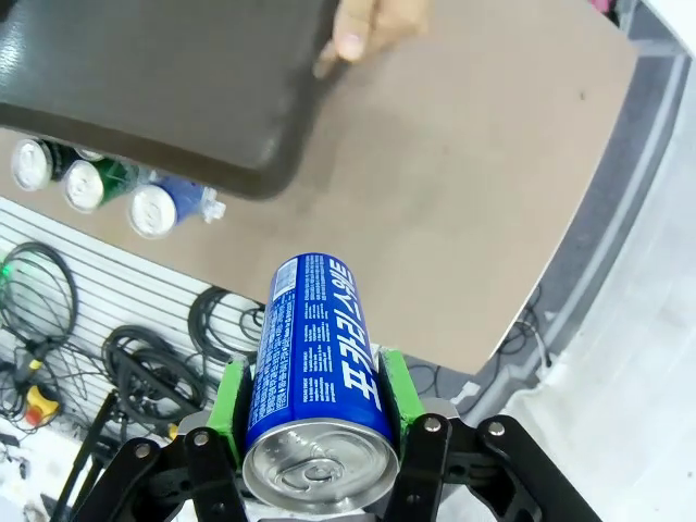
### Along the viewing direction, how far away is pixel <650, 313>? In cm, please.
123.6 centimeters

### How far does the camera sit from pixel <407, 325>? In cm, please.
57.2 centimeters

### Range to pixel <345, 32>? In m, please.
0.234 meters

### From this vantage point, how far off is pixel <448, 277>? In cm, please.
54.8 centimeters

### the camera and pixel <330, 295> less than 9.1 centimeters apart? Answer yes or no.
no

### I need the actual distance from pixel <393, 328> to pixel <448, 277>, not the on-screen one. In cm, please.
11.0 centimeters

